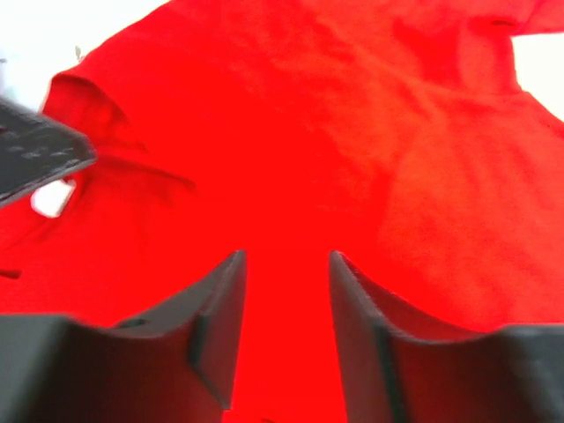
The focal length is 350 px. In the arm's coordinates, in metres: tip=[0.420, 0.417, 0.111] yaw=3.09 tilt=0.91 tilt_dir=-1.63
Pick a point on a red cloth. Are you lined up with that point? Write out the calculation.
Red cloth: pixel (291, 131)
Spot straight below the gripper: (286, 247)
Offset right in the picture ~ 0.003 m
Offset up in the picture ~ 0.078 m
Picture right, in the arm's axes = (cos(yaw), sin(yaw)) = (cos(3.09), sin(3.09)) = (-0.999, 0.052)
Picture up, in the arm's axes = (-sin(yaw), cos(yaw)) = (-0.052, -0.999)
Move = offset right * picture right + offset up * picture up = 0.003 * (-0.999, 0.052) + 0.078 * (-0.052, -0.999) = (-0.007, -0.078) m
New position = tip + move = (0.420, 0.417) + (-0.007, -0.078) = (0.413, 0.339) m
Length of the move = sqrt((-0.007)**2 + (-0.078)**2) = 0.078 m
Lined up (within 0.02 m)? 0.078 >= 0.02, so no
